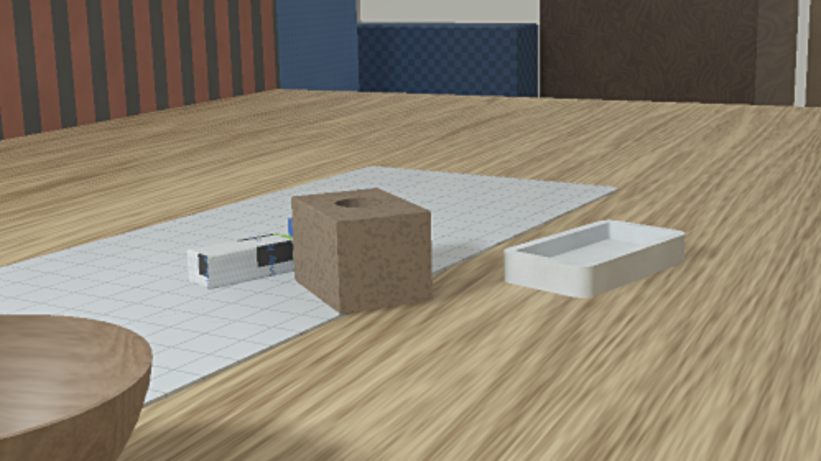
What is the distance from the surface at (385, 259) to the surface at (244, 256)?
3.8 inches
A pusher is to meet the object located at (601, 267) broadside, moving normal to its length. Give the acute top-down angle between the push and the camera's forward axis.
46 degrees
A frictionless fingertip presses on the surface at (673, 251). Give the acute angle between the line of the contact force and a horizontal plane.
0 degrees
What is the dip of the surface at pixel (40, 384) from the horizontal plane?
62 degrees
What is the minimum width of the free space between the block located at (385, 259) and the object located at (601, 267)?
2.1 inches
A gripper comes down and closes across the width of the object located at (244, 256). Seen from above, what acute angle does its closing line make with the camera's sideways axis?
51 degrees
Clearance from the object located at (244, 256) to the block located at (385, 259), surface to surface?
0.6 inches
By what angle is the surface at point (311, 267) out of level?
90 degrees
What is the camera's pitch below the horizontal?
13 degrees
